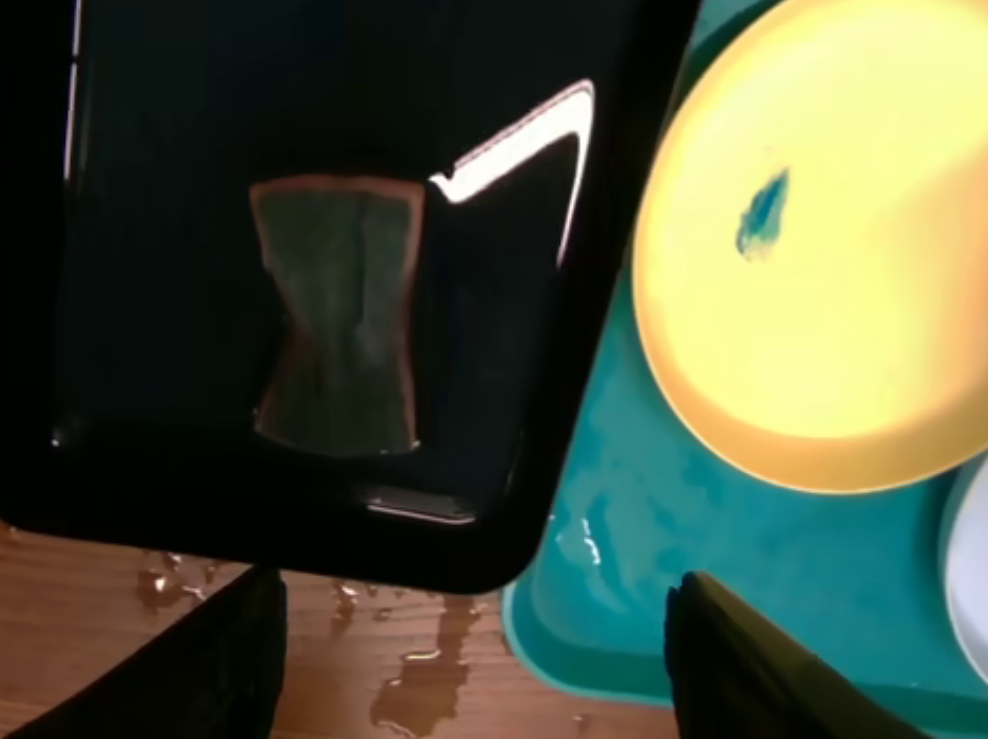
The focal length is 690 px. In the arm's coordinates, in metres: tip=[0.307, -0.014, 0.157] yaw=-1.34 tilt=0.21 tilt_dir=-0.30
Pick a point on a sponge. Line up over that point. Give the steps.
Sponge: pixel (336, 313)
Spot straight below the gripper: (430, 329)
Error right in the image ≈ -0.031 m
Error up in the image ≈ 0.011 m
Image right, in the arm's axes = (cos(yaw), sin(yaw)) = (cos(-1.34), sin(-1.34)) = (0.229, -0.973)
Image up, in the arm's axes = (-sin(yaw), cos(yaw)) = (0.973, 0.229)
Move = error right × image right + error up × image up = -0.031 × (0.229, -0.973) + 0.011 × (0.973, 0.229) = (0.004, 0.033) m
New position = tip + move = (0.307, -0.014) + (0.004, 0.033) = (0.311, 0.019) m
Distance to move = √(0.004² + 0.033²) = 0.033 m
Lined up to begin with (within 0.02 m)? 0.033 ≥ 0.02, so no
